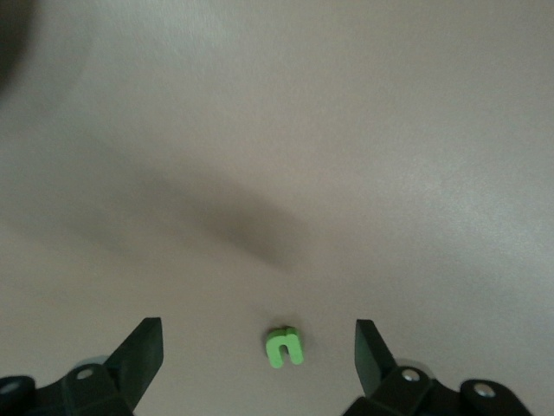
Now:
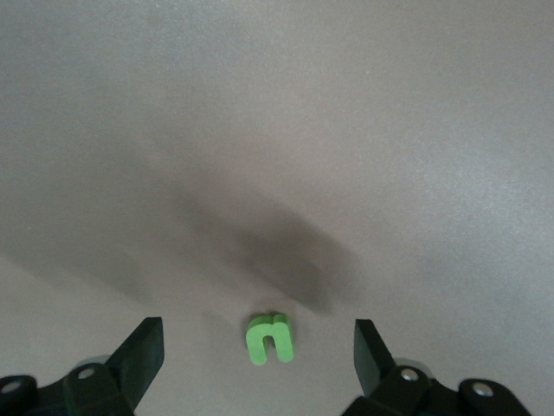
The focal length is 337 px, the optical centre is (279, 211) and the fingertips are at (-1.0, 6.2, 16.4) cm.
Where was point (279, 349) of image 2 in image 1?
[291, 354]
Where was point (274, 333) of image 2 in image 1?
[288, 342]
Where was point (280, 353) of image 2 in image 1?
[292, 357]
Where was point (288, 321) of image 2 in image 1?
[297, 332]
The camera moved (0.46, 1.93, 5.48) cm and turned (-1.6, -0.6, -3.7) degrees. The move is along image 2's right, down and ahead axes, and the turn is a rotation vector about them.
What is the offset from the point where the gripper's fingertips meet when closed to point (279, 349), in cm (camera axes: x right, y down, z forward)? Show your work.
In image 1: (291, 354)
Lens distortion: small
Without the rotation = (291, 354) rotated by (1.6, 0.6, 3.7) degrees = (286, 344)
Shift in x = 286 - 279 = 7 px, too small to triangulate
Estimated depth: about 17.2 cm
Right of the camera = (x - centre x) * depth / focal length = (279 - 279) * 17.2 / 337 = 0.0 cm
Down from the camera = (y - centre y) * depth / focal length = (349 - 211) * 17.2 / 337 = 7.0 cm
Offset = (right, down, depth) - fingertips = (0.0, 7.0, 17.2) - (-1.0, 6.2, 16.4) = (1.0, 0.8, 0.8) cm
Between the fingers? maybe
